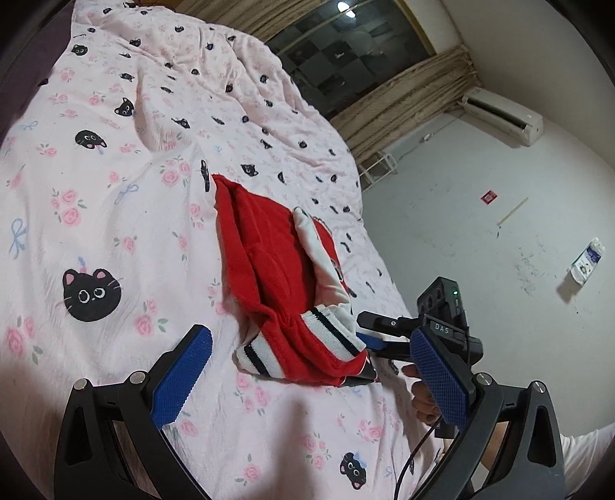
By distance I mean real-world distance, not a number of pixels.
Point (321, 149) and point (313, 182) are 0.200 meters apart.
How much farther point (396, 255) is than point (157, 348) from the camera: 1.612 meters.
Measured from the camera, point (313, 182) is 0.646 meters away.
